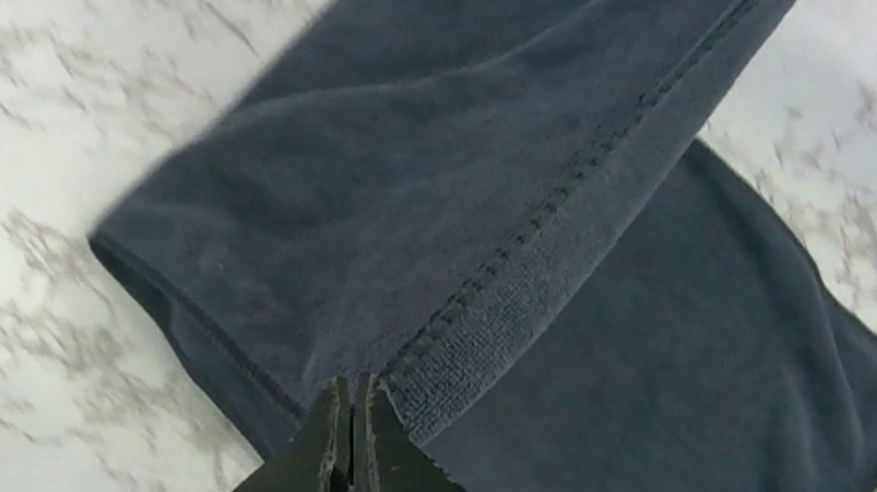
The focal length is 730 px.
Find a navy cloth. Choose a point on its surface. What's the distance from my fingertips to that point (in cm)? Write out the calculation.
Where the fingertips would meet: pixel (351, 396), depth: about 14.9 cm
Navy cloth: pixel (417, 126), depth: about 36.3 cm
Ahead = object depth - fingertip depth = 36.3 - 14.9 = 21.4 cm
Right of the fingertips: about 3.0 cm
Down from the fingertips: about -10.8 cm
Distance = sqrt(ahead^2 + right^2 + down^2) = sqrt(21.4^2 + 3.0^2 + (-10.8)^2) = 24.2 cm
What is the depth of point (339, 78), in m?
0.381
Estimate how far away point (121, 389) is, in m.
0.347
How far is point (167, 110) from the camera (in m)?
0.379
